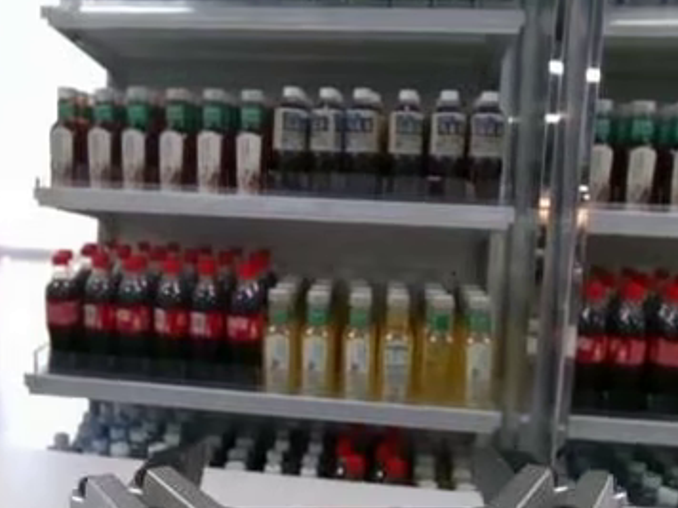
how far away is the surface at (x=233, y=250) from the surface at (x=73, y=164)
0.383m.
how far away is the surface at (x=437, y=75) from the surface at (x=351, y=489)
1.068m.
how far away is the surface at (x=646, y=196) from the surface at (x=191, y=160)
0.828m.
